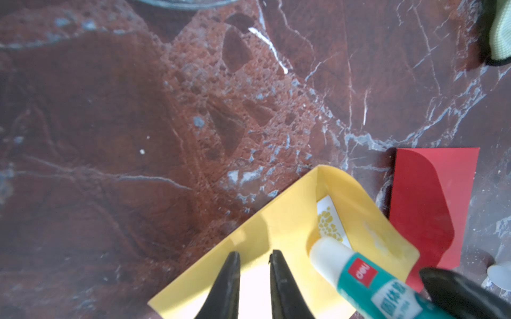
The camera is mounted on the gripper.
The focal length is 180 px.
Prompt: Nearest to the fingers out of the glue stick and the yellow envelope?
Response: yellow envelope

